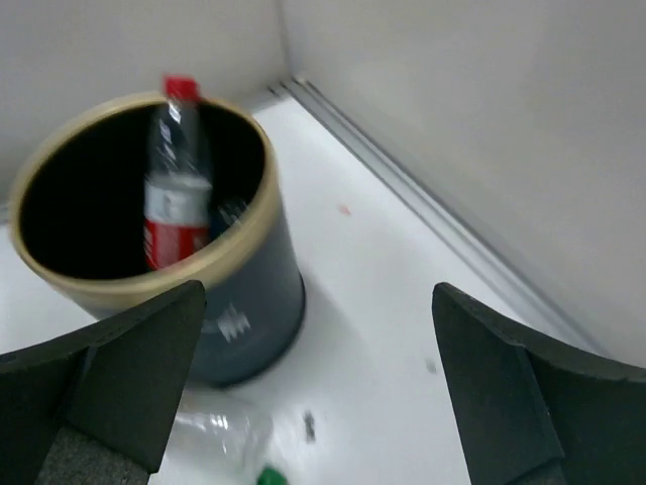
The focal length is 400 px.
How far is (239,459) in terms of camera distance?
44.8cm

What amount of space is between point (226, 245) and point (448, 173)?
1.353ft

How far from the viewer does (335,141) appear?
73.7 centimetres

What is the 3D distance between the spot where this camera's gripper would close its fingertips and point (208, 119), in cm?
30.6

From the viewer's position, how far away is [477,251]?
59.7 centimetres

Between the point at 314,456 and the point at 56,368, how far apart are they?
0.439 meters

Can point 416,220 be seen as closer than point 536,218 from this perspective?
No

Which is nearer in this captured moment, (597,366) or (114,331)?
(597,366)

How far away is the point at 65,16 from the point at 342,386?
0.656 meters

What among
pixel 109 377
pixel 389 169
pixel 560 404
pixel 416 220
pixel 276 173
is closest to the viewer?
pixel 560 404

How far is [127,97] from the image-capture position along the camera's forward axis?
70.3 centimetres

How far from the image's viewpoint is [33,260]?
11.53 inches

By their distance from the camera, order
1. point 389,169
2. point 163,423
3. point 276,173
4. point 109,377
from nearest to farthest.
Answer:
point 109,377, point 163,423, point 276,173, point 389,169

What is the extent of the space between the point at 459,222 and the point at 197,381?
44.0 centimetres

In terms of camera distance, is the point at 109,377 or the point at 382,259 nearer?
the point at 109,377

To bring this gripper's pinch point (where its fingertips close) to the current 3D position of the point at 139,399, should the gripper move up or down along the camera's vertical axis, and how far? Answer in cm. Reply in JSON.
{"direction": "down", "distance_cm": 2.2}

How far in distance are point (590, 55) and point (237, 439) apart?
53.5cm

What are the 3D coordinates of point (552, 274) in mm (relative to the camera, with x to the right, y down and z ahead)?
(292, 46, 521)

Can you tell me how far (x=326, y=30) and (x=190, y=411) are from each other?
0.636 metres

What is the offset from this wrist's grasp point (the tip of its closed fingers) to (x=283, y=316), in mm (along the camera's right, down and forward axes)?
(-51, 70, 310)

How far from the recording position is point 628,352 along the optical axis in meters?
0.474

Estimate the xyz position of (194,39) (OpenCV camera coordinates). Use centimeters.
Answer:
(-24.7, -35.8, 70.5)

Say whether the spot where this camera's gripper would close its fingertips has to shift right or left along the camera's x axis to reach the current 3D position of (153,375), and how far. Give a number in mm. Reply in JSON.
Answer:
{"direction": "left", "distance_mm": 44}

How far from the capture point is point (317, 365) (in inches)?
19.94

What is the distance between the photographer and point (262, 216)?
0.318 m

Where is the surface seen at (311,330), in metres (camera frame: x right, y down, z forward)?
(-0.028, 0.122, 0.531)

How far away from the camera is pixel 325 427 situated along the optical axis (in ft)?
1.526
